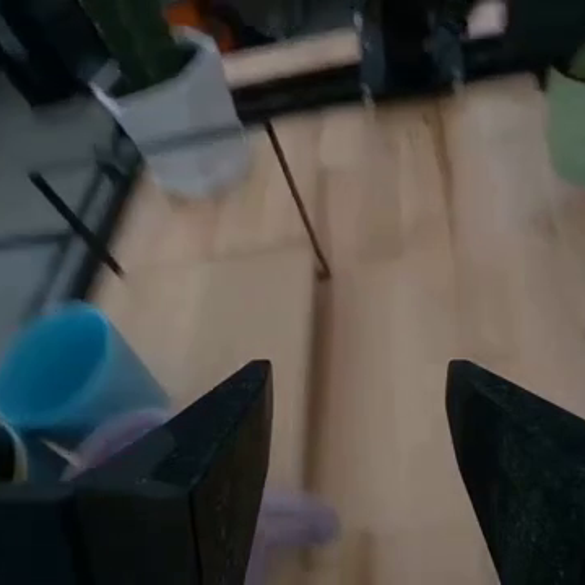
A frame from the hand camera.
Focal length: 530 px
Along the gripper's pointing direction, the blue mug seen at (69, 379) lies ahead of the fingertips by 24 centimeters.
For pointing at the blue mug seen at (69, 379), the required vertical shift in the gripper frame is down.
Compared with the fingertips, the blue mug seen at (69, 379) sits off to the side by 19 centimeters left.
